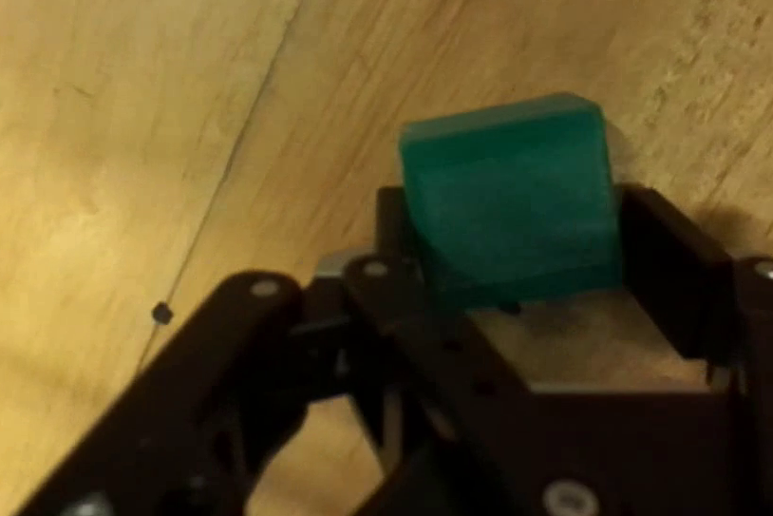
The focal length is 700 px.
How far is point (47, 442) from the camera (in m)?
0.194
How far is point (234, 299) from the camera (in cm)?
11.1
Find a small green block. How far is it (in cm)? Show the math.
Position in the image: (511, 200)
Endpoints: (408, 216), (612, 188)
Span in pixels = sqrt((612 - 408)^2 + (216 - 188)^2) = 206 px
Real span ≈ 4.2 cm
Depth = focal length * real span / span in pixels = 700 * 4.2 / 206 = 14.3 cm
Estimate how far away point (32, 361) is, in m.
0.190
